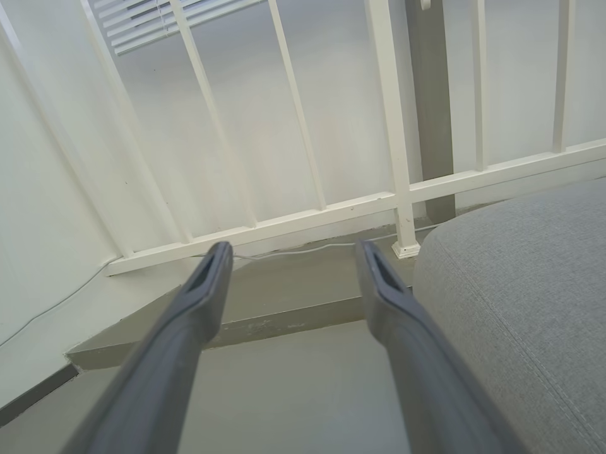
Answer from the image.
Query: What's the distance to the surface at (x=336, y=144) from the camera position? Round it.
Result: Roughly 37 in from the viewpoint.
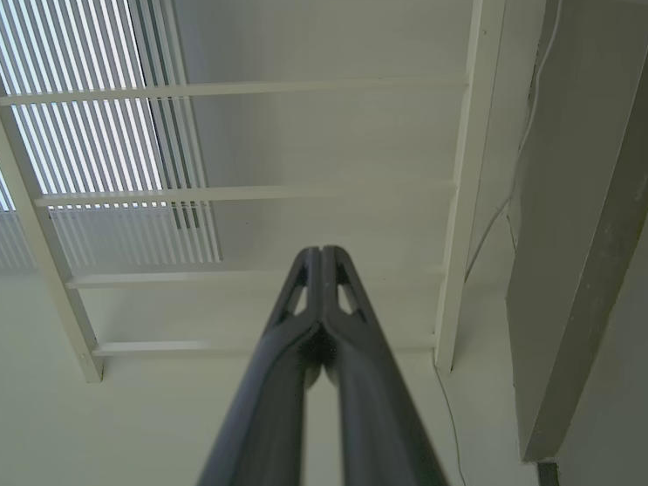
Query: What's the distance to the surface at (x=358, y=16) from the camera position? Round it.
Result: Roughly 33 in from the viewpoint.
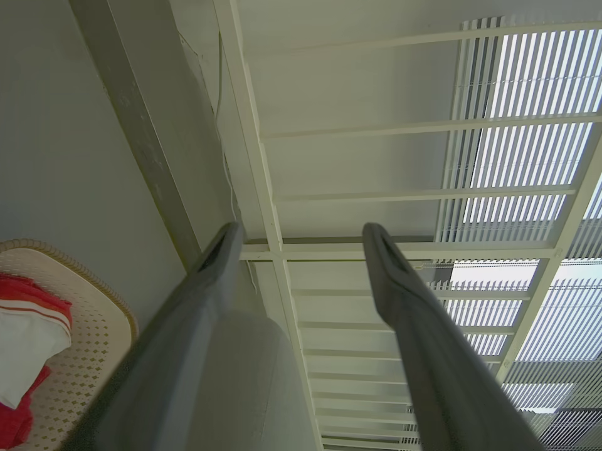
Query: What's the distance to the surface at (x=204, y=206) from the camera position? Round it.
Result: Roughly 33 in from the viewpoint.
